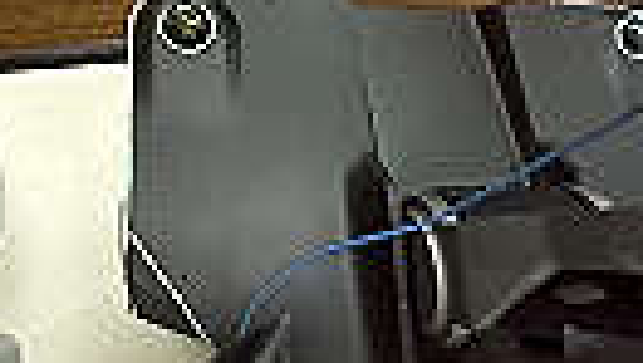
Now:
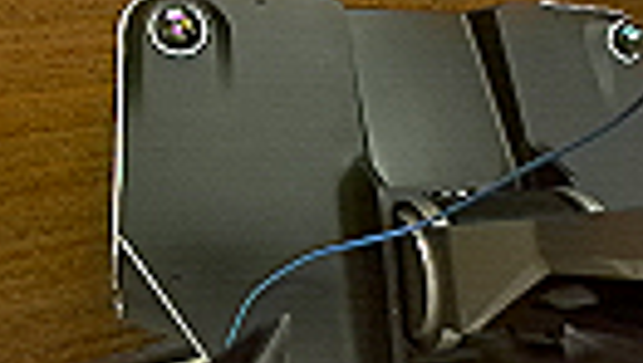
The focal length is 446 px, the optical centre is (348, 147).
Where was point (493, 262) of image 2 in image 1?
[504, 257]
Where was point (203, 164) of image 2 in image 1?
[213, 161]
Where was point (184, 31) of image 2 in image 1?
[193, 28]
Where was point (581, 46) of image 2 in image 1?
[589, 43]
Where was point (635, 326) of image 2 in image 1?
out of view
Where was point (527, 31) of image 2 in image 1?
[535, 27]
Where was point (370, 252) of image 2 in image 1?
[381, 248]
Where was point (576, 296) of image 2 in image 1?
[586, 292]
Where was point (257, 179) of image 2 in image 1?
[266, 175]
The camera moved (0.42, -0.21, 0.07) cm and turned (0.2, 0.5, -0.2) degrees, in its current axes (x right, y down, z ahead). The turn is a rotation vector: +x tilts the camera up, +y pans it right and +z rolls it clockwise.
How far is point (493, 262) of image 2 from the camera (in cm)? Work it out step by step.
In image 1: (504, 257)
Lens distortion: small
With the camera's turn undone = (504, 257) rotated by (-0.2, -0.5, 0.2) degrees = (499, 259)
Disparity in x = 499 - 493 = 6 px, too small to triangulate
Depth by eye ≈ 29.5 cm
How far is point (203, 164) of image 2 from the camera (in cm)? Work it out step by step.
In image 1: (213, 161)
Lens distortion: small
With the camera's turn undone = (213, 161) rotated by (-0.2, -0.5, 0.2) degrees = (209, 162)
Disparity in x = 209 - 203 = 6 px, too small to triangulate
Depth by eye ≈ 40.4 cm
